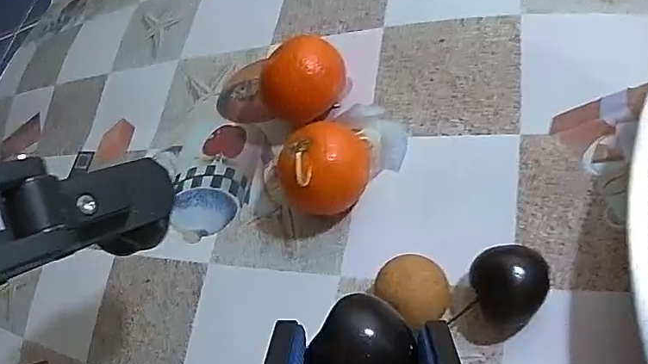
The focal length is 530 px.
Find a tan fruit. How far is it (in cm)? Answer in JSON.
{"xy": [411, 288], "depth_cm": 17.1}
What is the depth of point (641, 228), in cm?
13.9
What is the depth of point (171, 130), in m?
0.285
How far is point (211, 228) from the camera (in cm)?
24.4
